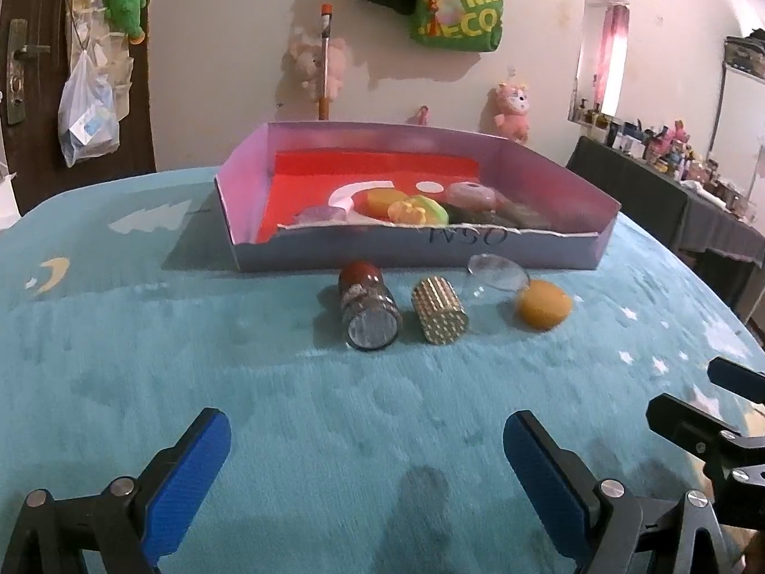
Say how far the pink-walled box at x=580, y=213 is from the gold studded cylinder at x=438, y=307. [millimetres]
227 mm
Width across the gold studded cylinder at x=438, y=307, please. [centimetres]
2.3 cm
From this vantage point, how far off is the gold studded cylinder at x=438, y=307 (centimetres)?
17.6 cm
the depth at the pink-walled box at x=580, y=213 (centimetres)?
28.6 cm
